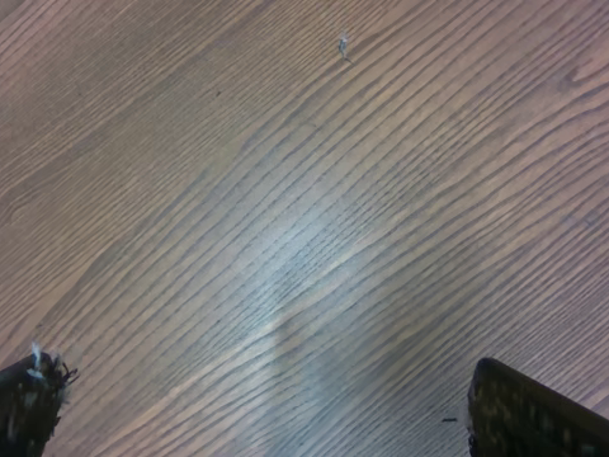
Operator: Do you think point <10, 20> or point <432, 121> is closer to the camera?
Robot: point <432, 121>
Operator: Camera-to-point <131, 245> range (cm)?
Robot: It's roughly 31.6cm from the lens.
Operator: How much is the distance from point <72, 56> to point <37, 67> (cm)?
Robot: About 3.6cm apart.
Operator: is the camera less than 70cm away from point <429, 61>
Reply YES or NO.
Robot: YES
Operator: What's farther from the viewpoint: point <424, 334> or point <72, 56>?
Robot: point <72, 56>
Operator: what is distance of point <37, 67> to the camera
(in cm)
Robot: Approximately 35.4cm.
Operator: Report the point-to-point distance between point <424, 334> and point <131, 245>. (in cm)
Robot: Looks like 22.7cm.
